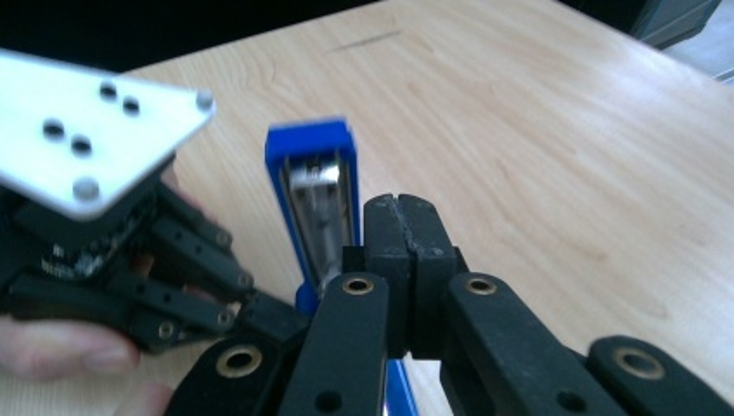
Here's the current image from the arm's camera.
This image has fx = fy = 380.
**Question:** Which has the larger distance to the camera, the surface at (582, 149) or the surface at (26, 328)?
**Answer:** It's the surface at (582, 149).

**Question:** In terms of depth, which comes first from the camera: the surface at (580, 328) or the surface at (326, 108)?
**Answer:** That's the surface at (580, 328).

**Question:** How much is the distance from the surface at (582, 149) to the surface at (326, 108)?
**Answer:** Looks like 21.0 cm.

